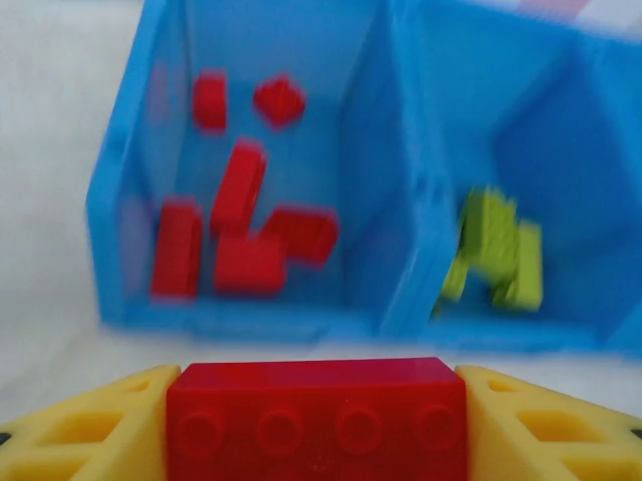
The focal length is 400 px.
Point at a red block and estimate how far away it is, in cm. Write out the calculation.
Position in the image: (371, 420)
Edge pixels: (167, 419), (465, 419)
Span in the image = 465 − 167 = 298 px
True span ≈ 5.1 cm
Distance from the camera = focal length × true span ÷ span in the image = 400 × 5.1 ÷ 298 = 6.8 cm
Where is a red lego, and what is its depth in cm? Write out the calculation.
Position in the image: (237, 195)
Edge pixels: (221, 185), (257, 196)
Span in the image = √((257 − 221)² + (196 − 185)²) = 38 px
True span ≈ 2.5 cm
Distance from the camera = focal length × true span ÷ span in the image = 400 × 2.5 ÷ 38 = 26.3 cm
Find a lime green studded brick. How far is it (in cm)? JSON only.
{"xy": [520, 293], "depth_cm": 27.6}
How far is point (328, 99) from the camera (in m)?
0.34
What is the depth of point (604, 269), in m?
0.25
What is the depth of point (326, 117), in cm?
34.3
